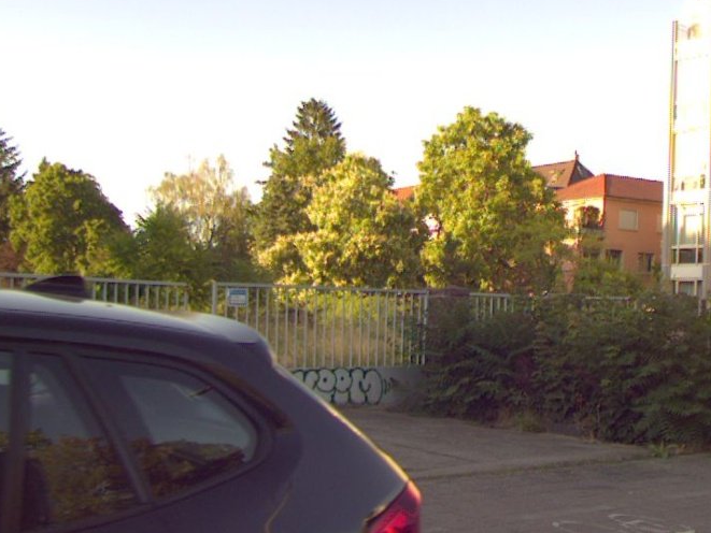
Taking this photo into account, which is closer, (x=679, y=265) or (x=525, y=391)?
(x=525, y=391)

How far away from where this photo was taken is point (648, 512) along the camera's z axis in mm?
7868

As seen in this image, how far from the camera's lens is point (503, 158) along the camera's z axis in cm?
6493

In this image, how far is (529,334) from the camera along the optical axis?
14.1 metres

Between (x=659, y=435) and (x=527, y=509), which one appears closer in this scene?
(x=527, y=509)

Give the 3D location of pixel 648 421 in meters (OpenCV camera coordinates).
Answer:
(3.29, 1.67, 11.74)

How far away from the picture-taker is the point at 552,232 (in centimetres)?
5245

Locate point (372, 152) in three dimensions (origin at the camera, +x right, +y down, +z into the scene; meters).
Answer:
(1.30, -7.57, 74.40)

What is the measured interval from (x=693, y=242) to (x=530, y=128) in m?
11.4

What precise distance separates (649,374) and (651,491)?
3.23 metres

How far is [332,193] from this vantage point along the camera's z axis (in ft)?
234

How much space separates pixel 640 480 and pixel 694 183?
158 feet

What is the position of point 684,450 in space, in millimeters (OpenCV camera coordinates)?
(3488, 1872, 11062)

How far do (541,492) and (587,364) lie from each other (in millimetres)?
4068

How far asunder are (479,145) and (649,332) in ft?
165

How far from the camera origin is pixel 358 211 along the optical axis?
236ft

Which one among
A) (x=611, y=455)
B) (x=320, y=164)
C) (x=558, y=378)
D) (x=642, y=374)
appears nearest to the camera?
(x=611, y=455)

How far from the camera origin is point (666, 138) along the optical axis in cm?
5522

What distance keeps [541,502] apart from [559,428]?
15.7 feet

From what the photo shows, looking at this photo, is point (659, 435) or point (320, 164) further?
point (320, 164)

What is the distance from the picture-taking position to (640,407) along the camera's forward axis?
11997mm

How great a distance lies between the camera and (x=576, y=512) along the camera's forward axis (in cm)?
781

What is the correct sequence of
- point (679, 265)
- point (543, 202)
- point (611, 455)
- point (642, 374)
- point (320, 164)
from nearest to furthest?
point (611, 455)
point (642, 374)
point (679, 265)
point (543, 202)
point (320, 164)
